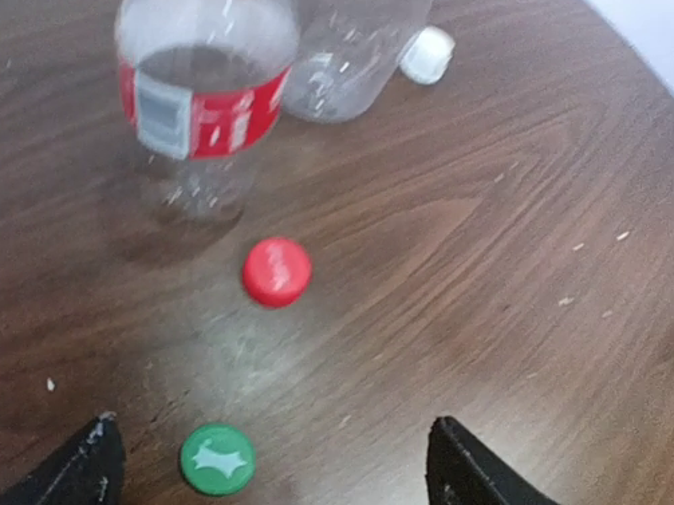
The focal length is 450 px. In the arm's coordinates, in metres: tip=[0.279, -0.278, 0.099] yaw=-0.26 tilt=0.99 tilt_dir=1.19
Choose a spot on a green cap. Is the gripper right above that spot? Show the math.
Green cap: pixel (219, 457)
Where the gripper would land: (240, 449)
Error right in the picture ≈ -0.008 m
Error up in the picture ≈ -0.003 m
Picture right, in the arm's axes = (cos(yaw), sin(yaw)) = (cos(-0.26), sin(-0.26)) = (0.966, -0.257)
Picture up, in the arm's axes = (-sin(yaw), cos(yaw)) = (0.257, 0.966)
Move = error right × picture right + error up × picture up = -0.008 × (0.966, -0.257) + (-0.003) × (0.257, 0.966) = (-0.008, -0.001) m
Target = tip + move = (0.279, -0.278) + (-0.008, -0.001) = (0.271, -0.279) m
Distance to move = √((-0.008)² + (-0.001)²) = 0.008 m
Lined up (within 0.02 m)? 0.008 < 0.02, so yes
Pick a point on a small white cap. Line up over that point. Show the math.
Small white cap: pixel (426, 55)
Where the gripper would land: (240, 449)
Error right in the picture ≈ 0.120 m
Error up in the picture ≈ 0.242 m
Picture right, in the arm's axes = (cos(yaw), sin(yaw)) = (cos(-0.26), sin(-0.26)) = (0.966, -0.257)
Picture up, in the arm's axes = (-sin(yaw), cos(yaw)) = (0.257, 0.966)
Move = error right × picture right + error up × picture up = 0.120 × (0.966, -0.257) + 0.242 × (0.257, 0.966) = (0.178, 0.203) m
Target = tip + move = (0.279, -0.278) + (0.178, 0.203) = (0.457, -0.075) m
Distance to move = √(0.178² + 0.203²) = 0.270 m
Lined up already (within 0.02 m)? 0.270 ≥ 0.02, so no
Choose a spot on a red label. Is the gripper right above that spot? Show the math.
Red label: pixel (227, 122)
Where the gripper would land: (240, 449)
Error right in the picture ≈ -0.016 m
Error up in the picture ≈ 0.094 m
Picture right, in the arm's axes = (cos(yaw), sin(yaw)) = (cos(-0.26), sin(-0.26)) = (0.966, -0.257)
Picture up, in the arm's axes = (-sin(yaw), cos(yaw)) = (0.257, 0.966)
Move = error right × picture right + error up × picture up = -0.016 × (0.966, -0.257) + 0.094 × (0.257, 0.966) = (0.009, 0.095) m
Target = tip + move = (0.279, -0.278) + (0.009, 0.095) = (0.288, -0.183) m
Distance to move = √(0.009² + 0.095²) = 0.095 m
Lined up (within 0.02 m)? 0.095 ≥ 0.02, so no
